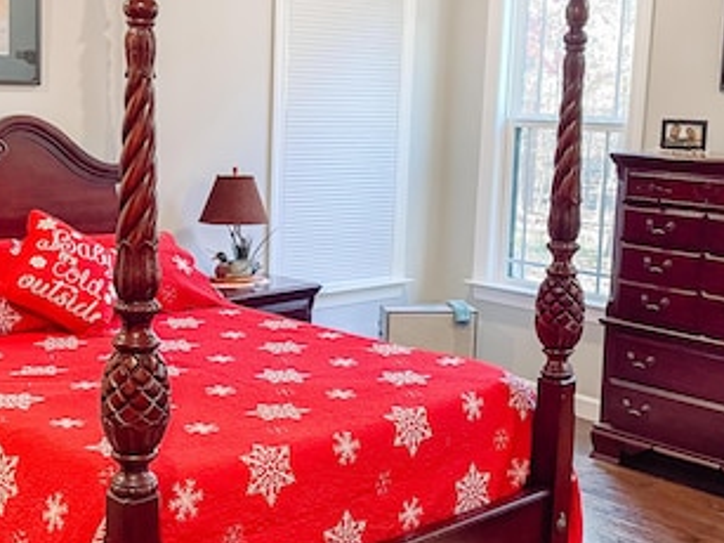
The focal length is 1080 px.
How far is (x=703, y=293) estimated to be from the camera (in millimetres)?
4523

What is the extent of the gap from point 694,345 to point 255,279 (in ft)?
6.13

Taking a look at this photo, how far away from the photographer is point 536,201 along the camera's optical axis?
5.75 meters

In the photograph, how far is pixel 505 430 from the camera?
10.3ft

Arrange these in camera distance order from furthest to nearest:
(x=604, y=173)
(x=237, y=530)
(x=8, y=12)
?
(x=604, y=173) → (x=8, y=12) → (x=237, y=530)

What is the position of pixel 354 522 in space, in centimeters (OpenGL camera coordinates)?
(-2, -62, -270)

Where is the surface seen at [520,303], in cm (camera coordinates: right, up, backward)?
(82, -17, -573)

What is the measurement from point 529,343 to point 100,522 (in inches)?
149

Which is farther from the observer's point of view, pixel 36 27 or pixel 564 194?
pixel 36 27

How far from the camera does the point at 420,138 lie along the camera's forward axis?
5.88 meters

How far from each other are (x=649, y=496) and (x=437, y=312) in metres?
1.53

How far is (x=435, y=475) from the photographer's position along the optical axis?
2919mm

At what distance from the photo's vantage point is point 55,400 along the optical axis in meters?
2.80

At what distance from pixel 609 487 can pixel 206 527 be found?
2618mm

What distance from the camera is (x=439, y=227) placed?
6.08 meters

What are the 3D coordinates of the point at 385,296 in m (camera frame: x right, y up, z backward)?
(0.12, -0.13, -5.80)

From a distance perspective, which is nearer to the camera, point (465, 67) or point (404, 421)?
point (404, 421)

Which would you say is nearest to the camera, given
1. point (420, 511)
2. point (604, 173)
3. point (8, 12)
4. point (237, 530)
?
point (237, 530)

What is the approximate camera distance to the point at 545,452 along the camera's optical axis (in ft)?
10.5

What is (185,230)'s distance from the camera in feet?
15.9

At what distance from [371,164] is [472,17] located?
3.21 feet

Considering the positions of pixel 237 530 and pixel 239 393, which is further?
pixel 239 393

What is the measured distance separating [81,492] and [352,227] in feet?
11.2
